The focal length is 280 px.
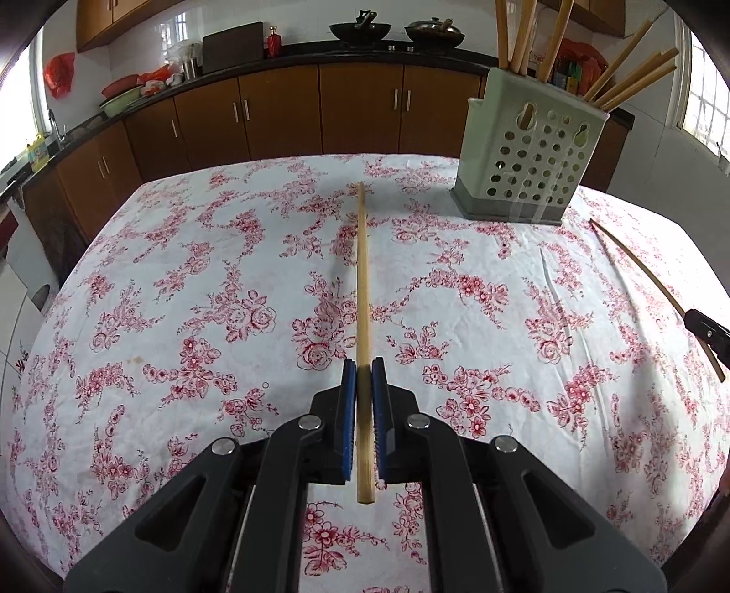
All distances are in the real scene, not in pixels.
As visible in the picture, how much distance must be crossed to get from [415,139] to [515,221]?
120.4 centimetres

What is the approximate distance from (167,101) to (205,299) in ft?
4.937

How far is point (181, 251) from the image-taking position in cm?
21.0

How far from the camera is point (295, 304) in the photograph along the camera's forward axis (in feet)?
0.575

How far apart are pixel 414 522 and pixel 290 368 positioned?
103mm

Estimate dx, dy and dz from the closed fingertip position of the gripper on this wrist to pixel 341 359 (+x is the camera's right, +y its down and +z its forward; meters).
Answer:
(-0.012, 0.000, 0.021)

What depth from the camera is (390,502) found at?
10.2 cm

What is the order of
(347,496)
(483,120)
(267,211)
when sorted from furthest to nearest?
(267,211)
(483,120)
(347,496)

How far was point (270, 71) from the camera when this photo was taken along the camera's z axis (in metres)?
0.904

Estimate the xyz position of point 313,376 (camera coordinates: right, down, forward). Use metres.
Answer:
(-0.027, 0.042, 0.144)

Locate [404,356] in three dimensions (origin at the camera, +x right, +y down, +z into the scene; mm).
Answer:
(22, 33, 153)

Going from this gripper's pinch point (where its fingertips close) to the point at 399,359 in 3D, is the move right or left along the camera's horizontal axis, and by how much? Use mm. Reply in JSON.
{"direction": "right", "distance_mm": 20}

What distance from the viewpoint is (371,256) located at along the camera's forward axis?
0.205 m

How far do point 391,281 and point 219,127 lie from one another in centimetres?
142.2

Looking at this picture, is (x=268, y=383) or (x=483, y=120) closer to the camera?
(x=268, y=383)

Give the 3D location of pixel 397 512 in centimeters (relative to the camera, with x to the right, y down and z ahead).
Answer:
(1.5, 9.7, 9.9)

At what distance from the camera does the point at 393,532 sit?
0.092 metres

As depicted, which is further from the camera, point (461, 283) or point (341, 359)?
point (461, 283)

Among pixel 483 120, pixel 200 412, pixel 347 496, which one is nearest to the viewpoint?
pixel 347 496

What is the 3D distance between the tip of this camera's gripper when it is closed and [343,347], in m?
0.028

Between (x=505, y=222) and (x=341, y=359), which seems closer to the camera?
(x=341, y=359)

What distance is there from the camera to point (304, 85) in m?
0.983

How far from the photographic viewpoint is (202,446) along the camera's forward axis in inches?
4.43

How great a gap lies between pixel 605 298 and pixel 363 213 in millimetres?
229

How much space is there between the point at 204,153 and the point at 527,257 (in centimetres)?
155.7

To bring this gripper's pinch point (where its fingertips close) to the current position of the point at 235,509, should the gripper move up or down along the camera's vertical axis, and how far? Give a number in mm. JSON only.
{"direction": "down", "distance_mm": 16}

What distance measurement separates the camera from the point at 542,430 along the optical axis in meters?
0.120
